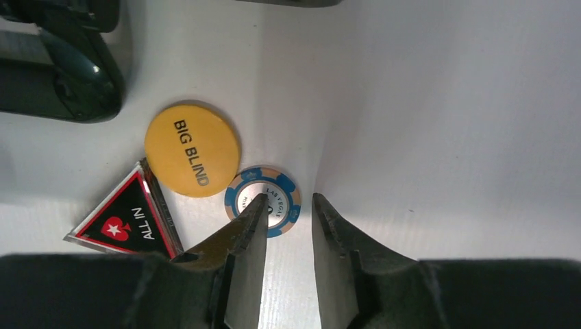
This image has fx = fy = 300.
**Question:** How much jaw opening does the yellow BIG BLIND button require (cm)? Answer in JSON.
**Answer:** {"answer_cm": 4.7}

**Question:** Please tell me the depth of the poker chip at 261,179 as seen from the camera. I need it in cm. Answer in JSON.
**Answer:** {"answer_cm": 15.0}

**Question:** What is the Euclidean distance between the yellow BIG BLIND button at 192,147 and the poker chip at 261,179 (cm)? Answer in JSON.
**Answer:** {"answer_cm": 3.7}

